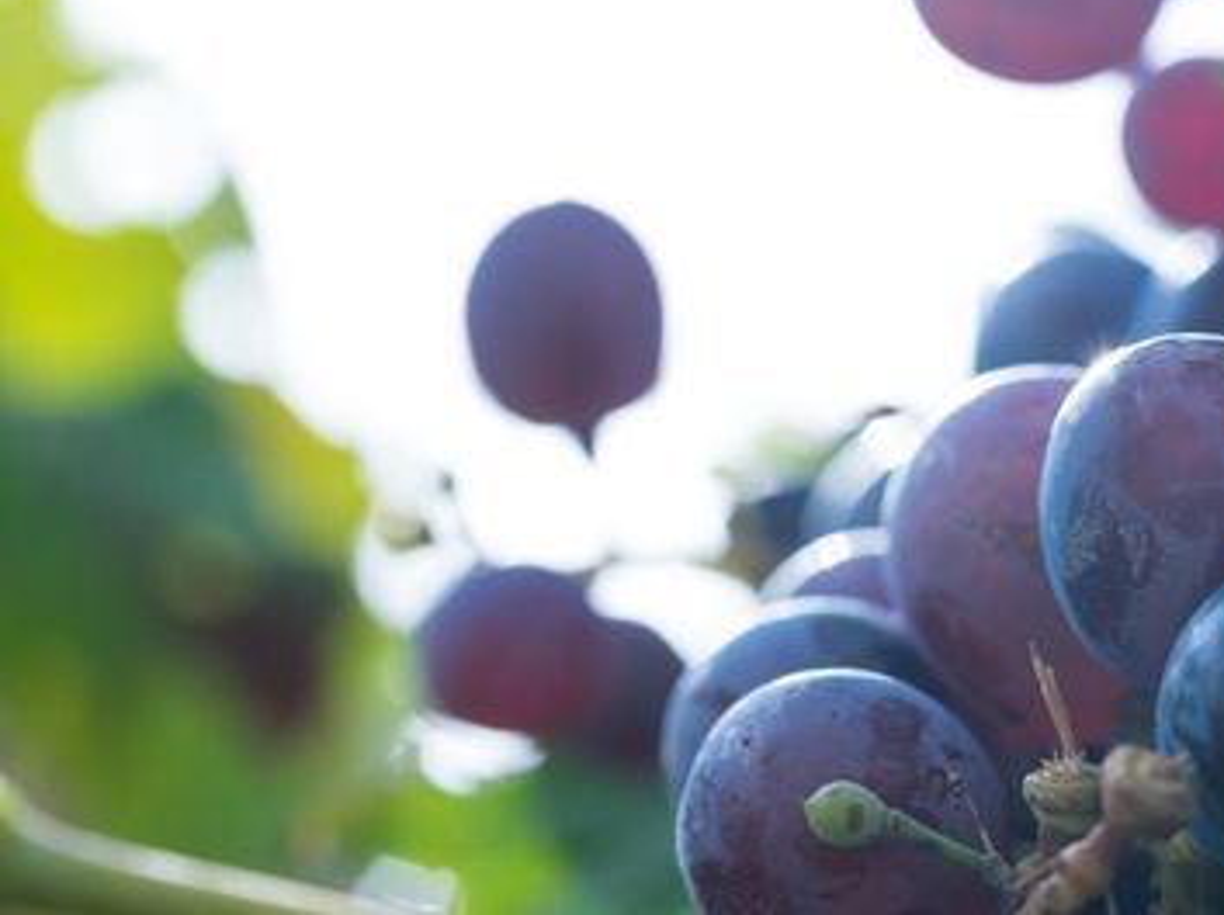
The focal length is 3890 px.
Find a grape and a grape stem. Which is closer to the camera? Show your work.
Grape: at (993, 566), depth ≈ 22.0 cm
Grape stem: at (889, 826), depth ≈ 19.7 cm
Comparison: 19.7 < 22.0
Answer: grape stem
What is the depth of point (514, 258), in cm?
28.1
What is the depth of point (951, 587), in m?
0.221
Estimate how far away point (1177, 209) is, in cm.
28.0
